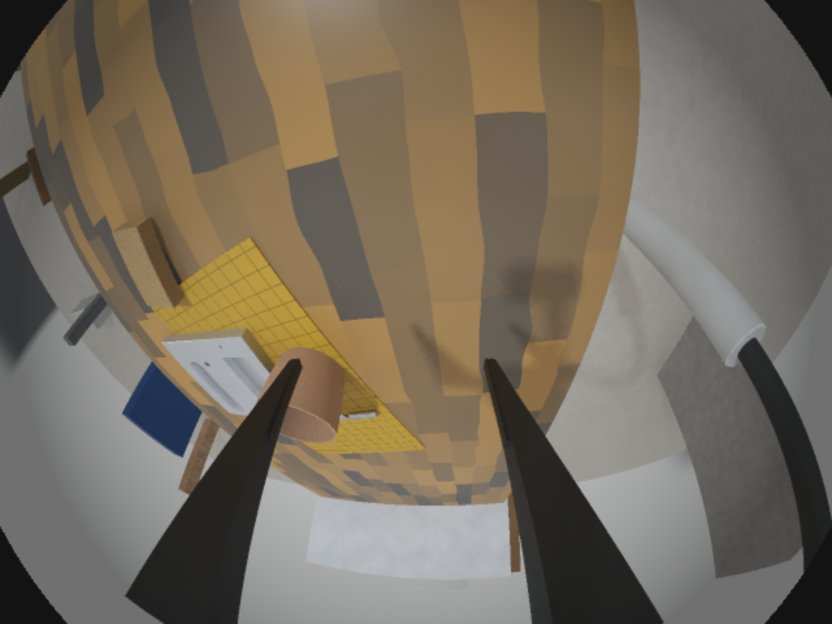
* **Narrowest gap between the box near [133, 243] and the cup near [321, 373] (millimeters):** 124 millimeters
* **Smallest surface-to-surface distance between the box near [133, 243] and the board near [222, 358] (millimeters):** 51 millimeters
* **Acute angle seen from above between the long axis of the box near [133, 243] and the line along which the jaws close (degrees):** 88°
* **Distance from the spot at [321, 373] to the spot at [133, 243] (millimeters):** 225 millimeters
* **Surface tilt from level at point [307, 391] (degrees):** 88°
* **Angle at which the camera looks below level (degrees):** 48°
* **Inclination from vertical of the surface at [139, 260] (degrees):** 90°
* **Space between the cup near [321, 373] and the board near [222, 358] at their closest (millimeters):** 9 millimeters
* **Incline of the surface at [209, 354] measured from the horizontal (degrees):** 0°
